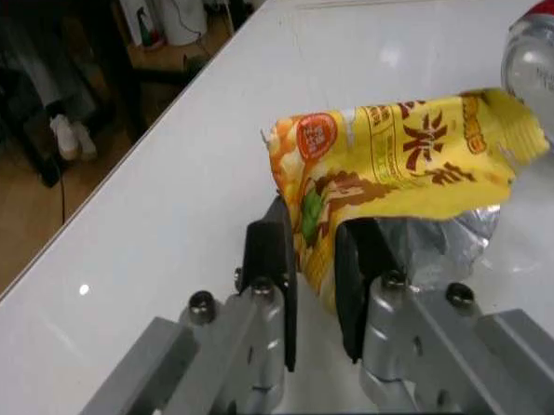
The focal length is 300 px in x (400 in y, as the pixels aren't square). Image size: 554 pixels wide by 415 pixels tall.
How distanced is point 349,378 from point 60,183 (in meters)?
1.879

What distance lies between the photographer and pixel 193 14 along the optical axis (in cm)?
224.1

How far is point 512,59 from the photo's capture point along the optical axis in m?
0.139

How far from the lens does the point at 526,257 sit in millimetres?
119

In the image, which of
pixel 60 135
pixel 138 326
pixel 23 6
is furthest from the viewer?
pixel 60 135

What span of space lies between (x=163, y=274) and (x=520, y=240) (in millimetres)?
154

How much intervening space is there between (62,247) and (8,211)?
182.6 centimetres

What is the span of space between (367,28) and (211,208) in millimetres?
182

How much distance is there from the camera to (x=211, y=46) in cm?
221.1

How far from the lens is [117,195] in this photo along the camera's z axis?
17.6 cm

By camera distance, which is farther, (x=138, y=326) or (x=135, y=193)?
(x=135, y=193)

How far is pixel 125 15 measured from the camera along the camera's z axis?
2.418m

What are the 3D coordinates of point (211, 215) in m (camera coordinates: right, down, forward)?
(-0.034, 0.003, 0.156)

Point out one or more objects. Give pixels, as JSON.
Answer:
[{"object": "yellow snack wrapper", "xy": [398, 149]}]

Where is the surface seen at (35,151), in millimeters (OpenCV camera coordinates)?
(-1204, -211, 1474)

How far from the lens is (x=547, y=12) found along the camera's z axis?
123 mm

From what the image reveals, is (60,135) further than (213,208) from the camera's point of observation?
Yes

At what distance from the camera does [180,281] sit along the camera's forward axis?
0.136 m
